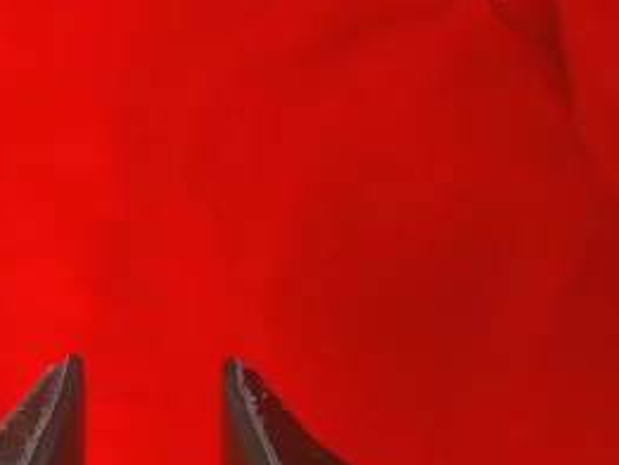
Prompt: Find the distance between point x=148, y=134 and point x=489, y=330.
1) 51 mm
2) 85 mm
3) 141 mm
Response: 2

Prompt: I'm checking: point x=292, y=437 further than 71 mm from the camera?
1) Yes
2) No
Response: 1

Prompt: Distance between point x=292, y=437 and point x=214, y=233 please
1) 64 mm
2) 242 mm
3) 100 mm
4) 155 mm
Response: 3

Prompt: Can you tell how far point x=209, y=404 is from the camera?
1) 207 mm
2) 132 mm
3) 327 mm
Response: 1

